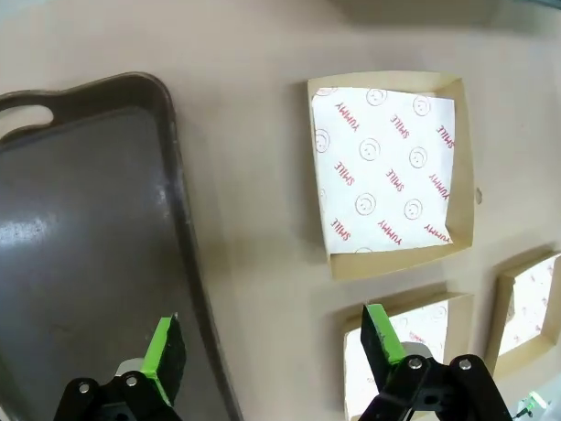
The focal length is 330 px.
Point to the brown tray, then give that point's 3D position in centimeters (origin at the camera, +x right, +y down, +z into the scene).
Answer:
(69,264), at (-17.4, 4.4, 23.3)

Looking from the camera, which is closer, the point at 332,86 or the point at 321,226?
the point at 332,86

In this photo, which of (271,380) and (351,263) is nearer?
(351,263)

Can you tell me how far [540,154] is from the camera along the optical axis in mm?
280

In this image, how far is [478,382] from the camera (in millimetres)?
77

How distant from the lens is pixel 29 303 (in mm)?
233

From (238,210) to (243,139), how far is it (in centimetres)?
5.3

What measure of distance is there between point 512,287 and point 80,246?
0.395 metres

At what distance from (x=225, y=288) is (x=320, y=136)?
0.460 ft

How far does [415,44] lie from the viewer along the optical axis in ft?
0.799

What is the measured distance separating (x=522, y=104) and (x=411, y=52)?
14.4 centimetres

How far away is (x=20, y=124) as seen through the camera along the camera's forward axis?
0.680 ft

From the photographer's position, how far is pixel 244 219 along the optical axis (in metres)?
0.250

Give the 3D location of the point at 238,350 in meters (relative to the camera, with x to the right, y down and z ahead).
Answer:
(-0.036, 0.121, 0.269)

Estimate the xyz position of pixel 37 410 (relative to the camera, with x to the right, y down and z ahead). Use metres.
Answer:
(-0.278, 0.228, 0.253)

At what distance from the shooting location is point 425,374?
0.086 meters

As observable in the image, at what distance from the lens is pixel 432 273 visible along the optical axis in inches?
11.09
